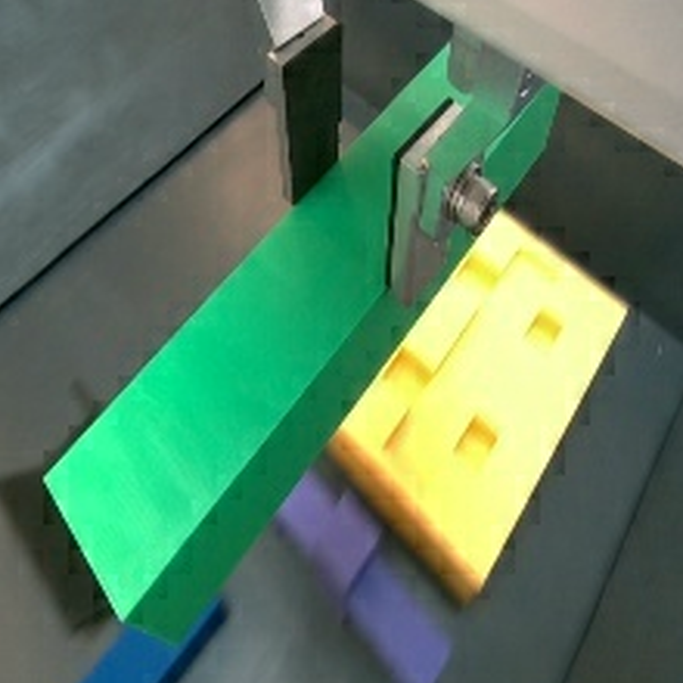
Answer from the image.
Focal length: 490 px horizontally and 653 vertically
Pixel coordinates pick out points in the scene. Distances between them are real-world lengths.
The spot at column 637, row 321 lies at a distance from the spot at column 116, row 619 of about 0.507m.
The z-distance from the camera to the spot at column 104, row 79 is 0.515m.
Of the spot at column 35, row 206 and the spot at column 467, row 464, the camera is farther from the spot at column 35, row 206.
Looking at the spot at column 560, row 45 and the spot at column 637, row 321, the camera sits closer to the spot at column 560, row 45.
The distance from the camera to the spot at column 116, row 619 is 0.362m.
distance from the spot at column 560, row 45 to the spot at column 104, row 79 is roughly 0.564m
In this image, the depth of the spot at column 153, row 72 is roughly 0.542m.
